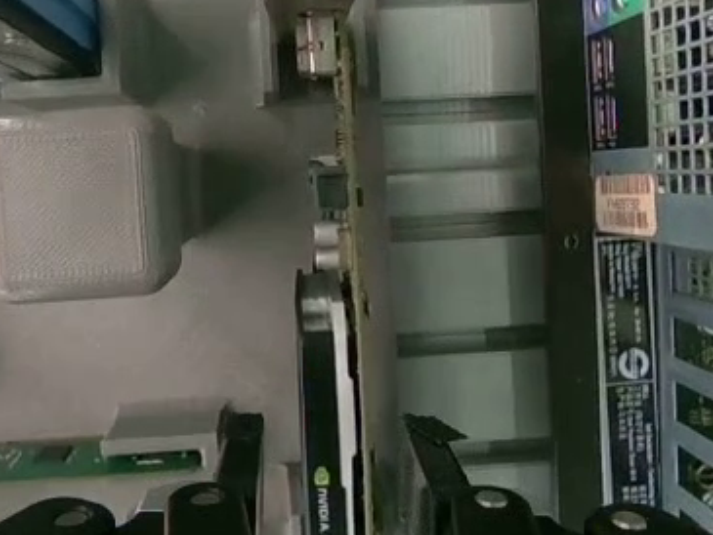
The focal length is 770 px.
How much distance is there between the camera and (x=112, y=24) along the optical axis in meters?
0.204

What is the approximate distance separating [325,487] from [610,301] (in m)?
0.120

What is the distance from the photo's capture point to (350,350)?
0.185 m

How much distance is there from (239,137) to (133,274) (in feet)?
0.474

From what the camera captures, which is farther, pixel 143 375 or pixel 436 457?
pixel 143 375

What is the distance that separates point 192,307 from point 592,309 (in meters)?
0.132

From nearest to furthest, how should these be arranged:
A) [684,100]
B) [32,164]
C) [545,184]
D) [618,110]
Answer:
[32,164]
[684,100]
[618,110]
[545,184]

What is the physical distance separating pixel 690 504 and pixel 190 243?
18.2cm

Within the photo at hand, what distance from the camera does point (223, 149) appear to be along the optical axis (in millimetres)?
251

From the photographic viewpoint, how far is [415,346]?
270mm

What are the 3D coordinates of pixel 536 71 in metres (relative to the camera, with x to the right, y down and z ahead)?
(0.058, -0.064, 0.249)

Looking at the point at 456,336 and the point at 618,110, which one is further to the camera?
the point at 456,336

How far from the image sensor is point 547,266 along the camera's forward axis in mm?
257

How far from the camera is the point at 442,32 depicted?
25.9 centimetres

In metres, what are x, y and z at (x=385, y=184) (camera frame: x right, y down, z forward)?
(0.010, -0.028, 0.262)

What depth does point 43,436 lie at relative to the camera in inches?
9.96

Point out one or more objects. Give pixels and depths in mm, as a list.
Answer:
- gpu [340, 311]: 184 mm

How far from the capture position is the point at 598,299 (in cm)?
25.8
